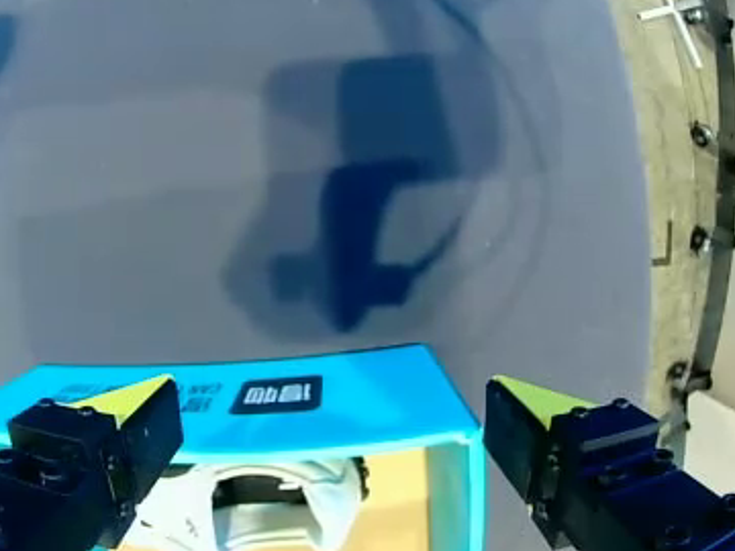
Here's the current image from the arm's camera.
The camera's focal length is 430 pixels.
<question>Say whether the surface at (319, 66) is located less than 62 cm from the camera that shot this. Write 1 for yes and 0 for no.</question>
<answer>1</answer>
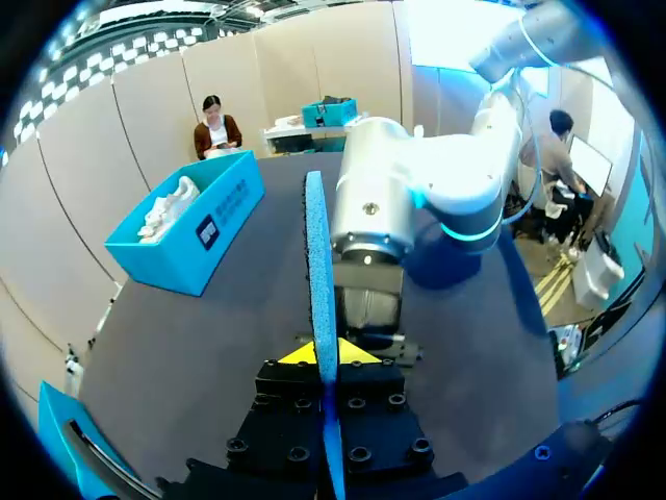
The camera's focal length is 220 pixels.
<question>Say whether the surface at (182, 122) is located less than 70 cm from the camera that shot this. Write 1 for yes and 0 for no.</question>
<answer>0</answer>
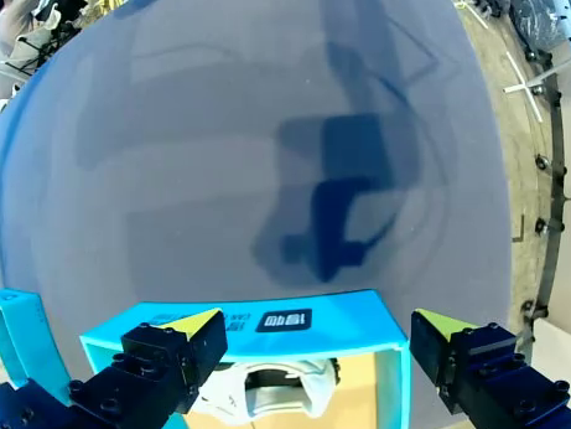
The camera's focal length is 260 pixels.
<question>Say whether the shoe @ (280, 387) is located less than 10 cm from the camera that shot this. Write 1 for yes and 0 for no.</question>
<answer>0</answer>
